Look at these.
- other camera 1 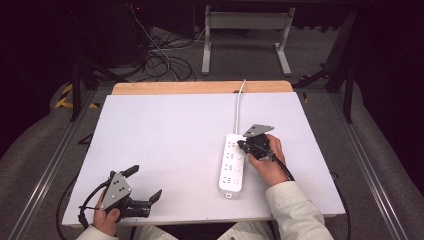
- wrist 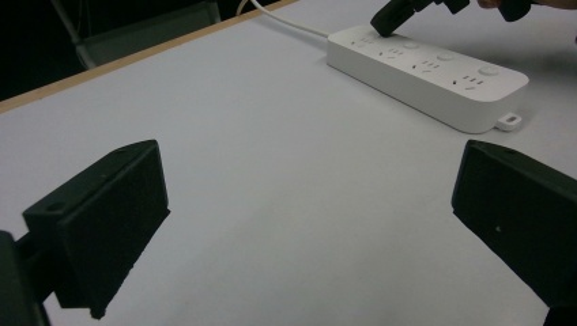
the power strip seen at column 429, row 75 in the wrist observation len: 0.199 metres
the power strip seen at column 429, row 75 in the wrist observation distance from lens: 0.261 metres
